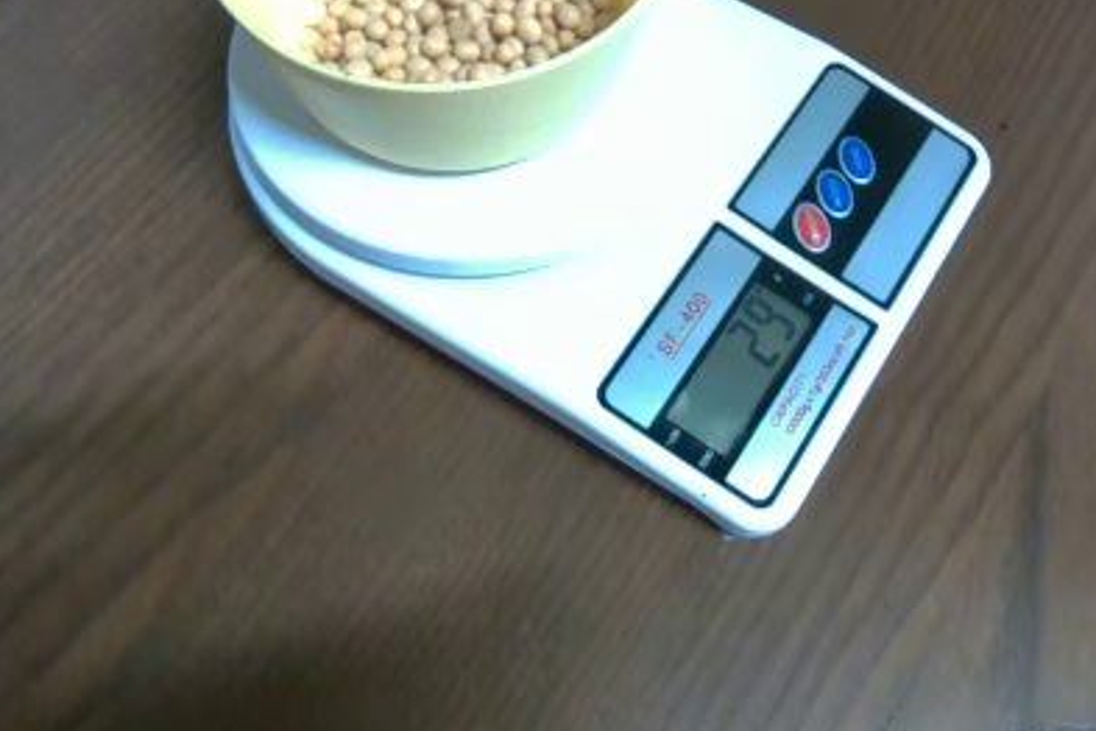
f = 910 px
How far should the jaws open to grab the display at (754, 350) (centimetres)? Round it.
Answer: 2 centimetres
